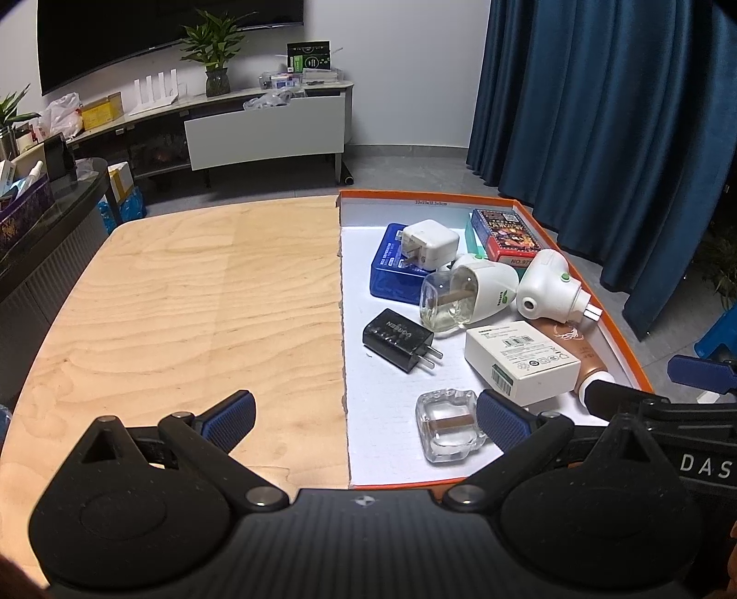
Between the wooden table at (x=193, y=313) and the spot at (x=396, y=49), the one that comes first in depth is the wooden table at (x=193, y=313).
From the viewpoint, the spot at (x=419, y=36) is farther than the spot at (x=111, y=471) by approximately 121.7 cm.
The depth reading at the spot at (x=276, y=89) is 111.6 cm.
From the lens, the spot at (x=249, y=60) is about 124.0 cm away.
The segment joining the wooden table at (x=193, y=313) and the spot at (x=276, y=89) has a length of 122.3 cm.
